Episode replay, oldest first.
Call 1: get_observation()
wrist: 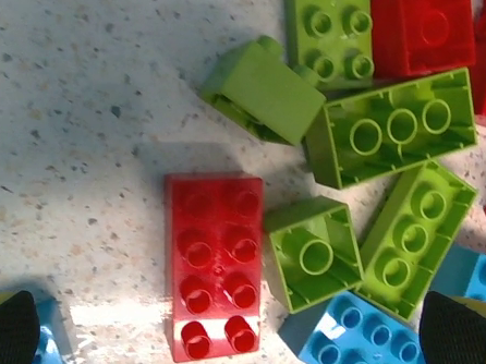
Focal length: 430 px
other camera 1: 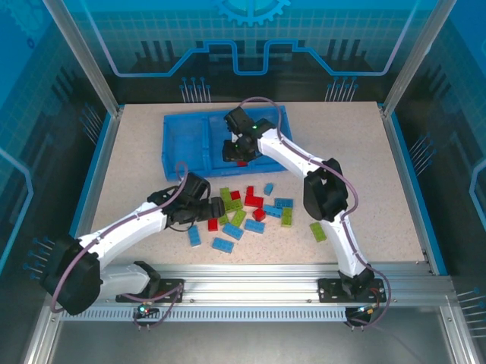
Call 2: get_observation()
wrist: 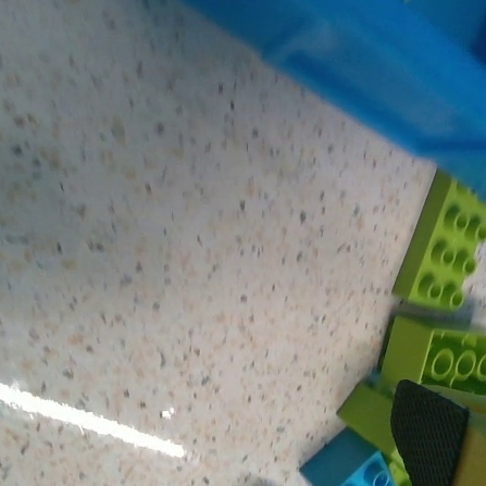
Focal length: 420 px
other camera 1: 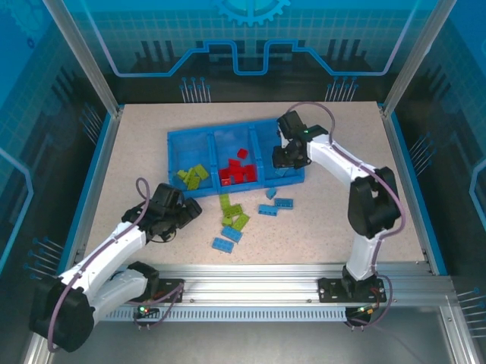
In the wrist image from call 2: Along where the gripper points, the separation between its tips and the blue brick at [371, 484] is 5.1 cm.
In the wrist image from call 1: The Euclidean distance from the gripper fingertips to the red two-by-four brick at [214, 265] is 5.3 cm.
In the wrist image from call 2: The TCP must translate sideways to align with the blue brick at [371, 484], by 7.9 cm right.
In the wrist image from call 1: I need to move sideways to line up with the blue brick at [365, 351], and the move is 5.4 cm right.
